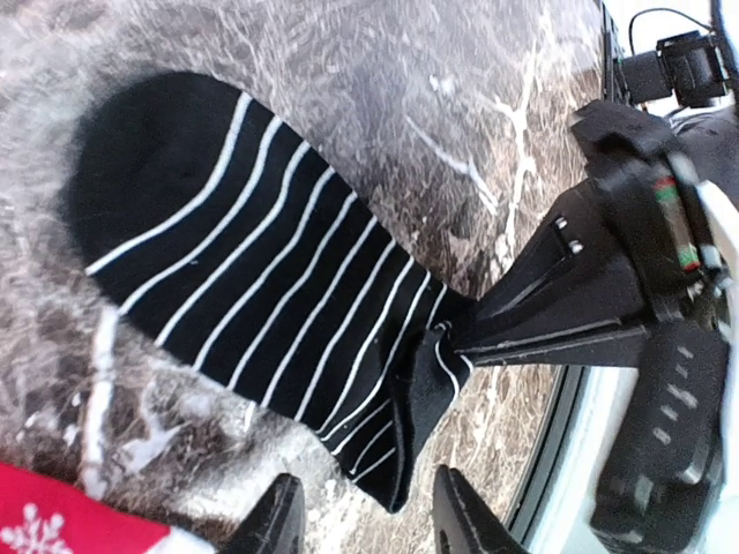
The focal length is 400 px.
> How far does the spot at pixel (77, 155) lie from the point of view of this shot (centimetres)?
8.4 cm
> which one closer to camera, the spot at pixel (460, 176) or the spot at pixel (532, 449)?
The spot at pixel (460, 176)
> farther from camera: the spot at pixel (572, 151) or the spot at pixel (289, 367)?
The spot at pixel (572, 151)
> Depth estimate for the spot at pixel (165, 440), please. Answer in centimetres.
9.7 cm
> How far do you reckon the spot at pixel (460, 176) is from the spot at pixel (170, 283) (centimetres)?
13.3 cm
> Kindly provide the distance between the spot at pixel (572, 151) and the spot at pixel (532, 449). Answer in centimetres.
21.4 cm
> Tell me how far into the scene the spot at pixel (170, 283) sits, measured from the camera. Answer in centimetres.
9.9 cm
